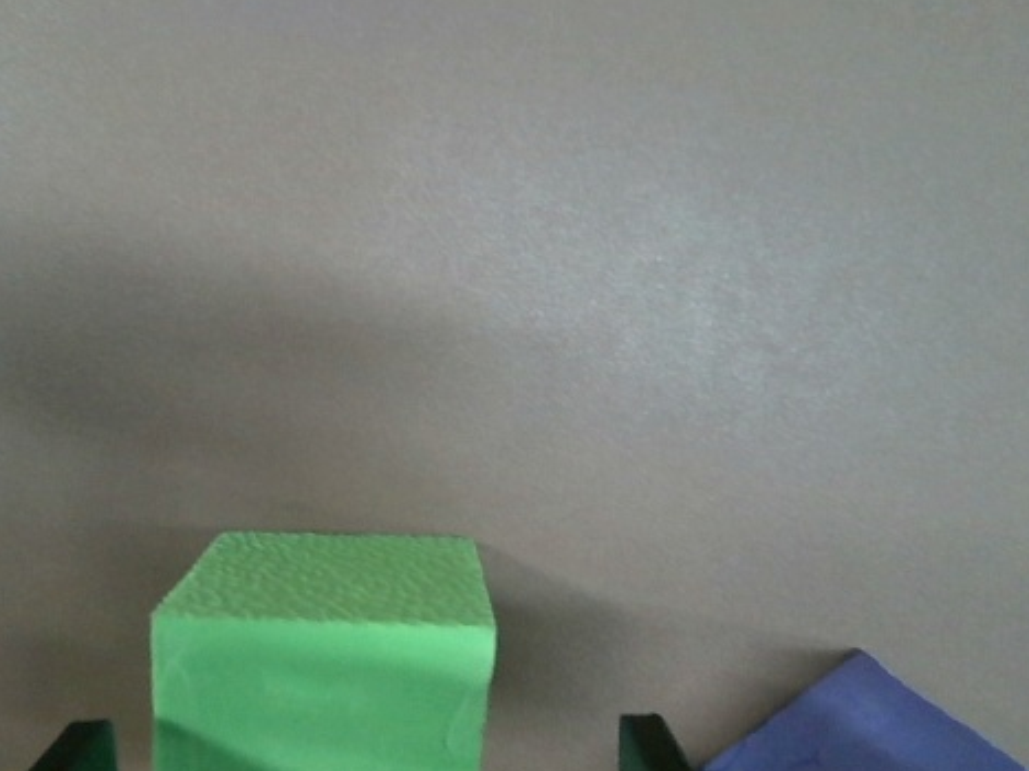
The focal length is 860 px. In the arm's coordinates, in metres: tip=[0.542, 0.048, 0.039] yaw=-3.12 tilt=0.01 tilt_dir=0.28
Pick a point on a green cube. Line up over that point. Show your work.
Green cube: pixel (322, 756)
Spot straight below the gripper: (369, 728)
Error right in the image ≈ -0.007 m
Error up in the image ≈ 0.002 m
Image right, in the arm's axes = (cos(yaw), sin(yaw)) = (cos(-3.12), sin(-3.12)) = (-1.000, -0.022)
Image up, in the arm's axes = (-sin(yaw), cos(yaw)) = (0.022, -1.000)
Move = error right × image right + error up × image up = -0.007 × (-1.000, -0.022) + 0.002 × (0.022, -1.000) = (0.007, -0.002) m
Goal = tip + move = (0.542, 0.048) + (0.007, -0.002) = (0.549, 0.046) m
Length of the move = √(0.007² + (-0.002)²) = 0.007 m
Already lined up (within 0.02 m)? 0.007 < 0.02, so yes
